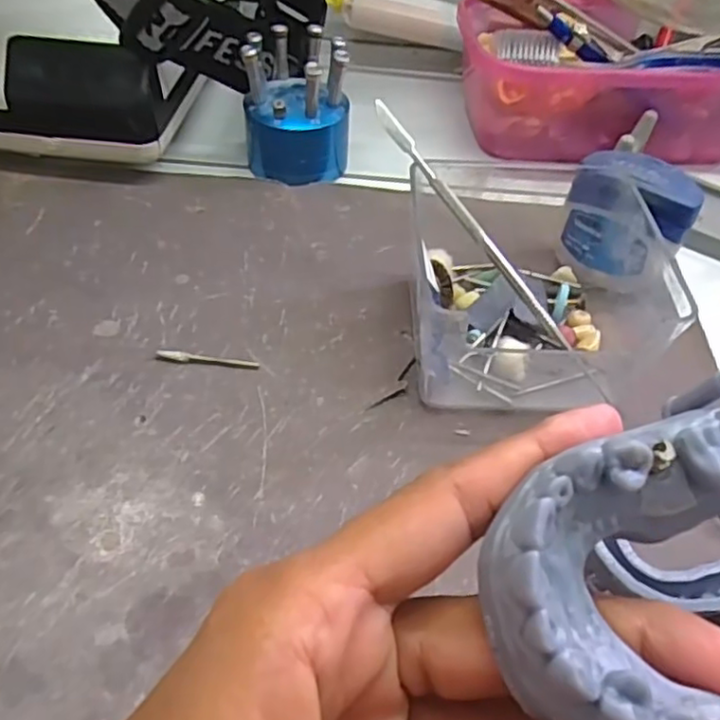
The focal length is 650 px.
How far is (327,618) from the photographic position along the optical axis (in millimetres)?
117

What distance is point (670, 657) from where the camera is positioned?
117 mm

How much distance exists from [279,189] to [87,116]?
0.104 meters

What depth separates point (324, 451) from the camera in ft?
0.823

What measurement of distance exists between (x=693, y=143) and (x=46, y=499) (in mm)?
411

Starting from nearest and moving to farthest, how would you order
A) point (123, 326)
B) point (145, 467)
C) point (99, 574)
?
point (99, 574), point (145, 467), point (123, 326)

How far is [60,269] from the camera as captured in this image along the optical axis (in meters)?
0.312

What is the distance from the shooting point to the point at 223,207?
34.9 cm

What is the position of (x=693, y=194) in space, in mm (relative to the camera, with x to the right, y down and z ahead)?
(146, -72, 284)

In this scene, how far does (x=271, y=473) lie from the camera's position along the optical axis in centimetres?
24.2

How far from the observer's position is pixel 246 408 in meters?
0.262

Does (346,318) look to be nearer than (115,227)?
Yes

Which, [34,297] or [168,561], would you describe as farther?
[34,297]

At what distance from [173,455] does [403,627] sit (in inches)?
5.52

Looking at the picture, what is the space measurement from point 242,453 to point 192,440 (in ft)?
0.066

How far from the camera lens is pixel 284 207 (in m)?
0.350

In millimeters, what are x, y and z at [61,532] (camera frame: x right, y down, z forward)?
(-103, 59, 222)

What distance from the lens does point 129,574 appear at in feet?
0.702

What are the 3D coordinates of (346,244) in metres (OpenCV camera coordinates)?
(-0.007, -0.059, 0.334)

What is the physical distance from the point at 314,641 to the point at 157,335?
0.651ft

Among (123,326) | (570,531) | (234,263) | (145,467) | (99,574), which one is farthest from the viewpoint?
(234,263)

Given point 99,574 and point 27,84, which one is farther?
point 27,84

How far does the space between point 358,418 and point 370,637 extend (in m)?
0.141
